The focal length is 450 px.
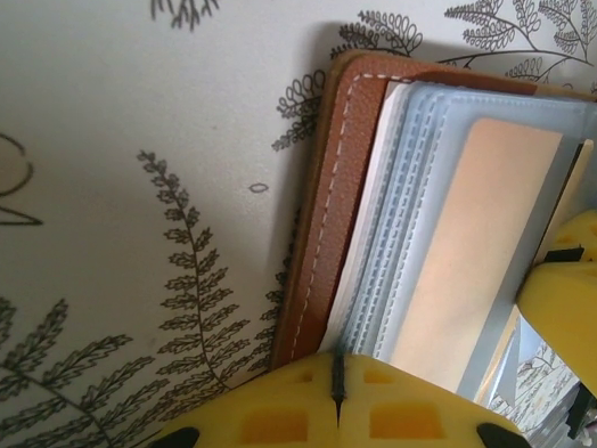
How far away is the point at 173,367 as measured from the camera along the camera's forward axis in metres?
0.07

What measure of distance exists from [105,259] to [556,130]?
0.315ft

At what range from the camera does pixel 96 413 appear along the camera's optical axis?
2.66 inches

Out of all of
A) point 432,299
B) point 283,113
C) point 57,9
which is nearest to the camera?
point 57,9

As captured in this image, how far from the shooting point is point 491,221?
98 mm

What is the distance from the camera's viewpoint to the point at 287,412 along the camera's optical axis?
71mm

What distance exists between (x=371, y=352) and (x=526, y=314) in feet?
0.18

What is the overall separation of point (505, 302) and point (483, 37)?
2.99 inches

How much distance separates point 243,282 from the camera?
75mm

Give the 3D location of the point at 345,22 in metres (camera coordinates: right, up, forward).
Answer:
(0.007, 0.030, 0.066)

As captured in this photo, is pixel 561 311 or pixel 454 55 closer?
pixel 454 55

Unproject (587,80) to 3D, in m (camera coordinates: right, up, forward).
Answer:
(0.086, 0.043, 0.125)

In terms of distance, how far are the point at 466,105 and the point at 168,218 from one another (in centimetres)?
5.2

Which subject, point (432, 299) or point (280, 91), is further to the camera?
point (432, 299)

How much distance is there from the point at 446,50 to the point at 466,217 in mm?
34

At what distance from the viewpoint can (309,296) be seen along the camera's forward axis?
0.08 metres

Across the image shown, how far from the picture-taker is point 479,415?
2.52 inches

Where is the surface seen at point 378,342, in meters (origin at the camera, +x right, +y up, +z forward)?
(0.017, -0.025, 0.094)

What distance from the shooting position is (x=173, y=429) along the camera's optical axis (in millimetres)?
72

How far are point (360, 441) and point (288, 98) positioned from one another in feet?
0.16

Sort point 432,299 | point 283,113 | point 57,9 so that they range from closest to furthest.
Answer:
point 57,9 → point 283,113 → point 432,299

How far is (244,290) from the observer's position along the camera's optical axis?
7.6cm

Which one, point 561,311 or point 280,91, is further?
point 561,311
